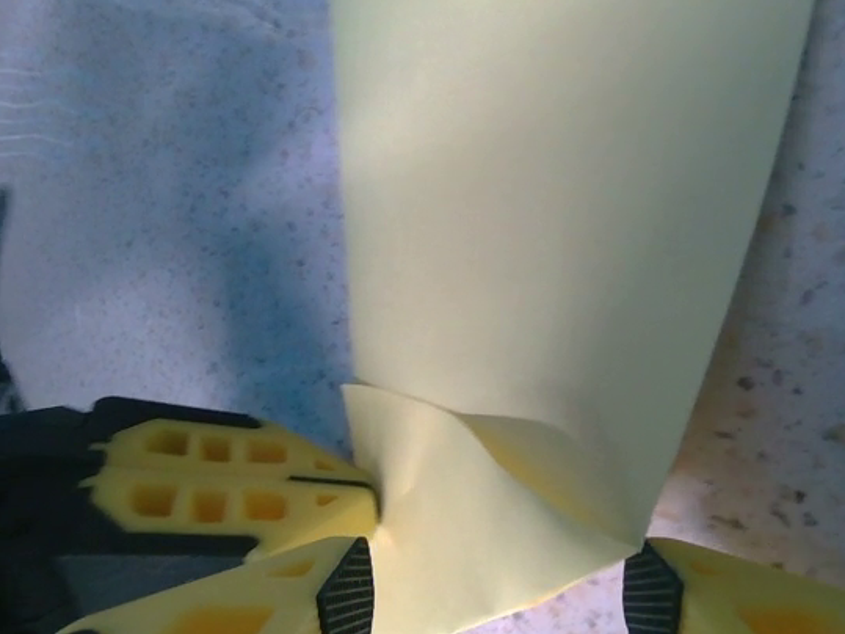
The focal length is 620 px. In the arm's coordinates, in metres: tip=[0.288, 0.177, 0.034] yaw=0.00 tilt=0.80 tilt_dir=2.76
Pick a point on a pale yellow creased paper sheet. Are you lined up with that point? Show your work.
Pale yellow creased paper sheet: at (562, 121)
Going straight down, the gripper lands at: (570, 524)
Error right in the image ≈ -0.006 m
Error up in the image ≈ 0.067 m
Image right, in the arm's axes = (cos(yaw), sin(yaw)) = (cos(0.00), sin(0.00)) = (1.000, 0.000)
Image up, in the arm's axes = (-sin(yaw), cos(yaw)) = (0.000, 1.000)
Move = error right × image right + error up × image up = -0.006 × (1.000, 0.000) + 0.067 × (0.000, 1.000) = (-0.006, 0.067) m
Goal = tip + move = (0.288, 0.177) + (-0.006, 0.067) = (0.282, 0.244) m
Length of the move = √((-0.006)² + 0.067²) = 0.067 m
Lined up (within 0.02 m)? 0.067 ≥ 0.02, so no
